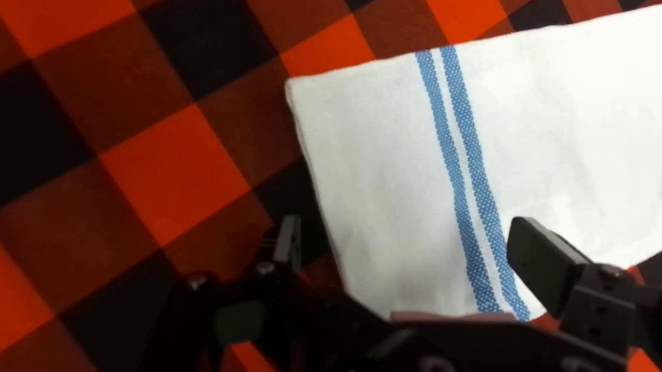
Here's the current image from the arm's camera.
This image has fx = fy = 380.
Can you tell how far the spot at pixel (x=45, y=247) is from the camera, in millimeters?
138
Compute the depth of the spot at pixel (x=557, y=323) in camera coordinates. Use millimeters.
201
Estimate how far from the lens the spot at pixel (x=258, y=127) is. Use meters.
0.162
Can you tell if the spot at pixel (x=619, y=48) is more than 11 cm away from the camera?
yep
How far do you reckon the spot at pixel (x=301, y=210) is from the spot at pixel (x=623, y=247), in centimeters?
18.7
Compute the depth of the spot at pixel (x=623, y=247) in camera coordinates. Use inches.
8.5
